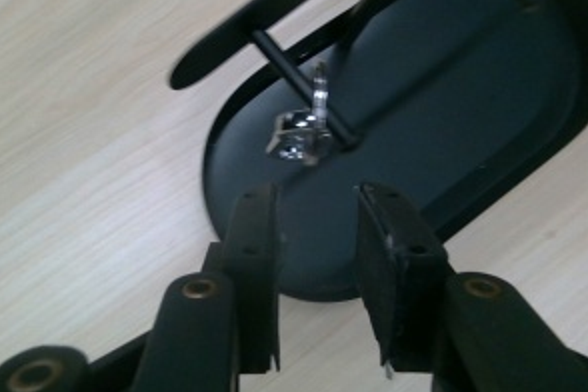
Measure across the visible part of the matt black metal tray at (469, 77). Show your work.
Real size ≈ 16.0 cm
Edges: (339, 17), (475, 217)
Apparent size = √((475 − 339)² + (217 − 17)²) = 242 px
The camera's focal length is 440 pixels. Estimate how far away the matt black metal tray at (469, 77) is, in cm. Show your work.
Depth = focal length × real size / apparent size = 440 × 16.0 / 242 = 29.1 cm
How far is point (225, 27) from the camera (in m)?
0.106
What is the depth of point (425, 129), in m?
0.299
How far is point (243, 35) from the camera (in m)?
0.112
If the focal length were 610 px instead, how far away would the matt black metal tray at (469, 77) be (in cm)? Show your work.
Depth = focal length × real size / apparent size = 610 × 16.0 / 242 = 40.3 cm
